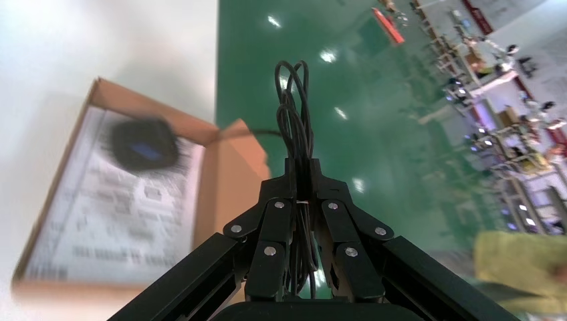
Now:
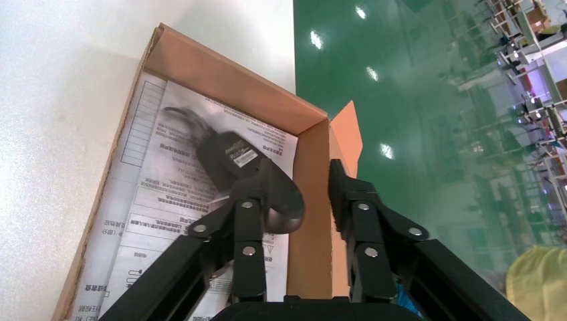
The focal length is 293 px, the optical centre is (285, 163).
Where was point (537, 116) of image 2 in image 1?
[487, 144]
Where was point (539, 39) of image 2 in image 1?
[479, 77]
